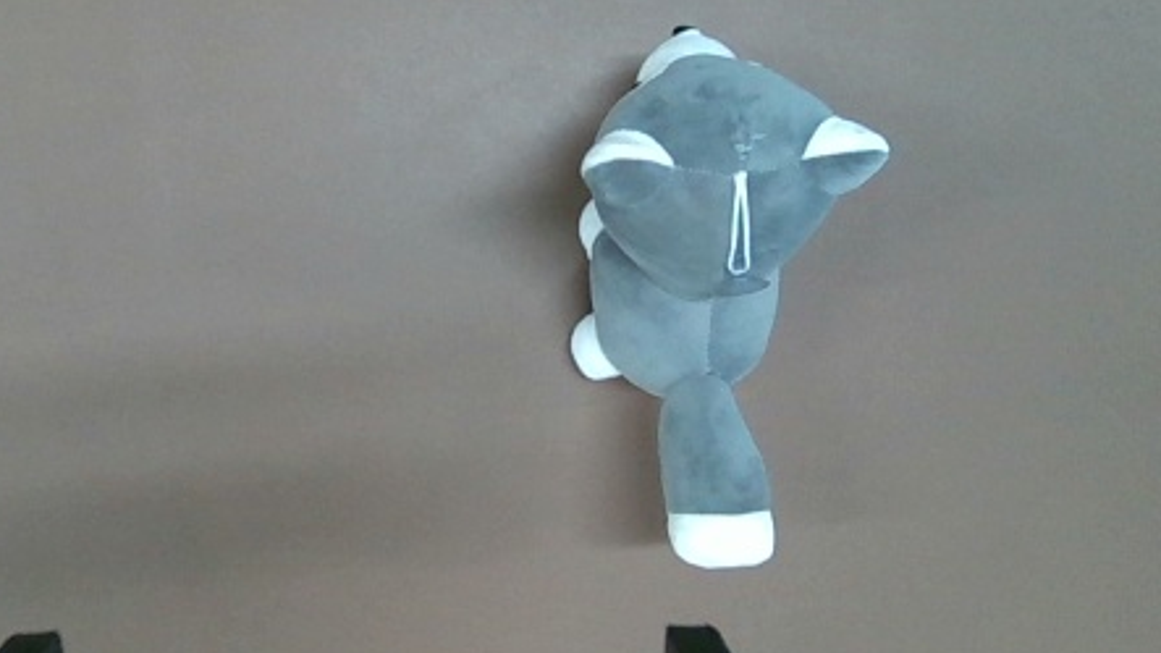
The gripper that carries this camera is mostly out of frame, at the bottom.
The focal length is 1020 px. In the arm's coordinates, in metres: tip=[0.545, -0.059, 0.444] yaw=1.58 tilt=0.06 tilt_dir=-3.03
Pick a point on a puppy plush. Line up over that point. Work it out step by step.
Puppy plush: pixel (722, 163)
Spot straight below the gripper: (414, 330)
Offset right in the image ~ 0.141 m
Offset up in the image ~ 0.090 m
Image right, in the arm's axes = (cos(yaw), sin(yaw)) = (cos(1.58), sin(1.58)) = (-0.009, 1.000)
Image up, in the arm's axes = (-sin(yaw), cos(yaw)) = (-1.000, -0.009)
Move = offset right * image right + offset up * image up = 0.141 * (-0.009, 1.000) + 0.090 * (-1.000, -0.009) = (-0.091, 0.140) m
Goal = tip + move = (0.545, -0.059) + (-0.091, 0.140) = (0.454, 0.081) m
Distance to move = sqrt((-0.091)**2 + 0.140**2) = 0.167 m
Already lined up (within 0.02 m)? 0.167 >= 0.02, so no
